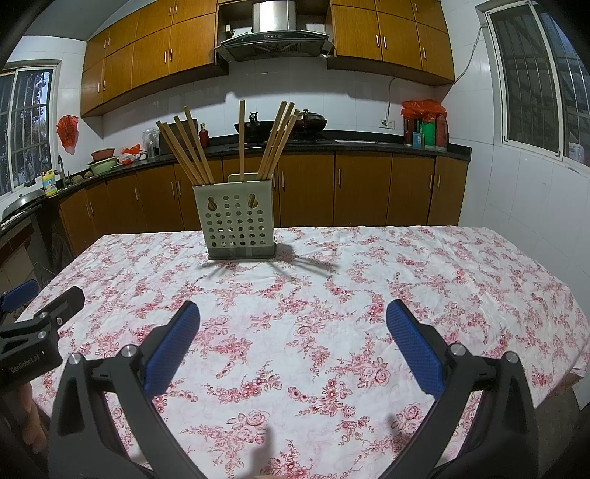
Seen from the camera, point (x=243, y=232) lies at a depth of 39.3 centimetres.
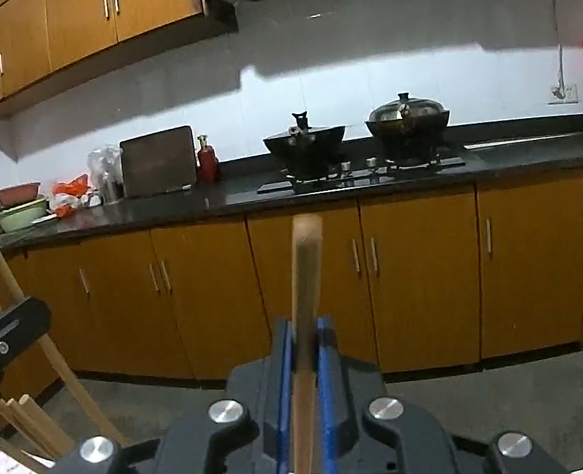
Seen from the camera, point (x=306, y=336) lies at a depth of 10.9 centimetres.
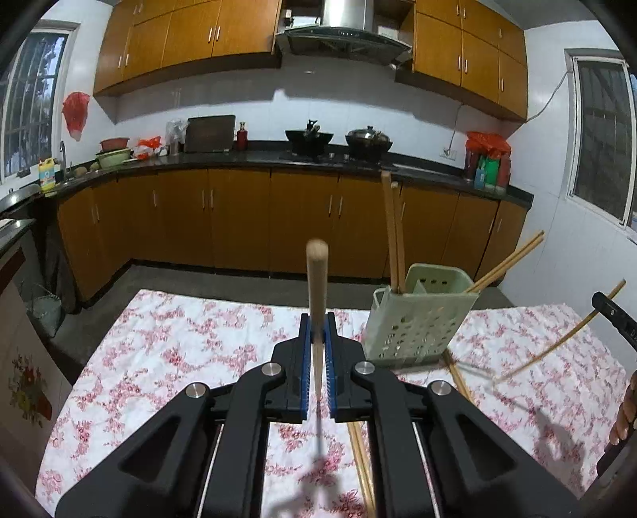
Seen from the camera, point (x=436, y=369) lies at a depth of 32.6 centimetres.
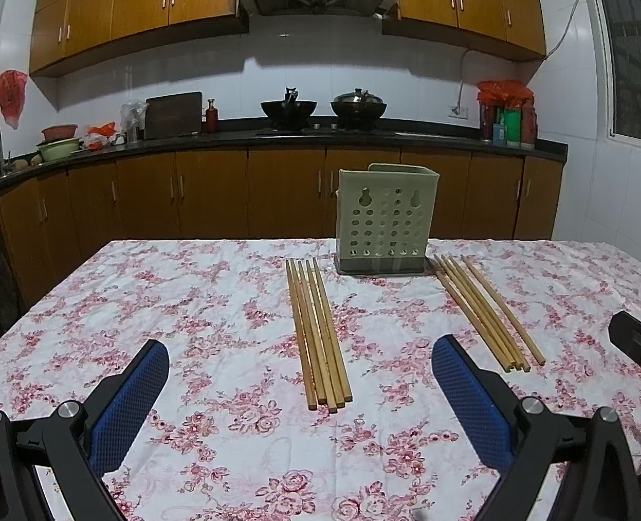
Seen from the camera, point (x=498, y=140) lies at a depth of 176.8 centimetres.
